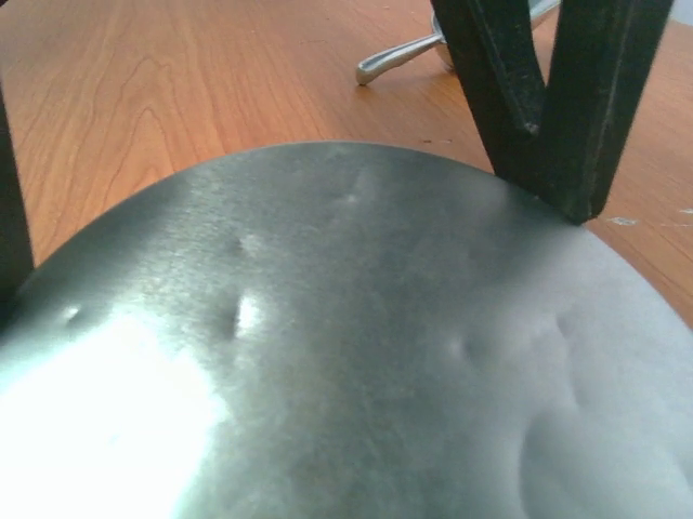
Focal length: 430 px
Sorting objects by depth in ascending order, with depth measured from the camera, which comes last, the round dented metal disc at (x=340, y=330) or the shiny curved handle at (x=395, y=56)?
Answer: the shiny curved handle
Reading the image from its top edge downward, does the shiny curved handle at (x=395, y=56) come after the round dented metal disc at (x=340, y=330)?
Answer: no
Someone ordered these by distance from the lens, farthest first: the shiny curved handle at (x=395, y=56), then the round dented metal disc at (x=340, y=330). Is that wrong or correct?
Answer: correct
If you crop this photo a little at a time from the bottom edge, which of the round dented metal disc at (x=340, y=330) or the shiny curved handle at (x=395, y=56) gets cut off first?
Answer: the round dented metal disc
